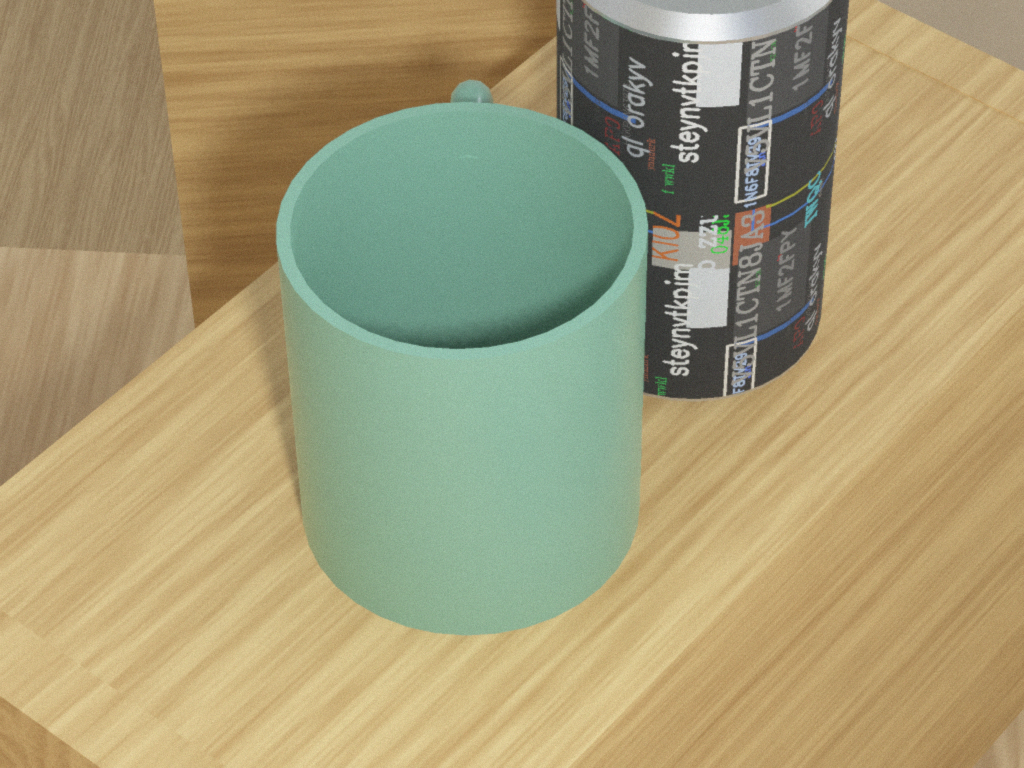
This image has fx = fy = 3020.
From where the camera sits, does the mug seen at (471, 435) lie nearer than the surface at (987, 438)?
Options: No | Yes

Yes

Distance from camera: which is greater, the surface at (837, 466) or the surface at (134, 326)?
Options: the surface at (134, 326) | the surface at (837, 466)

the surface at (134, 326)

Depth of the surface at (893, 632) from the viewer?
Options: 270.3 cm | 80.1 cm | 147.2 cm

80.1 cm

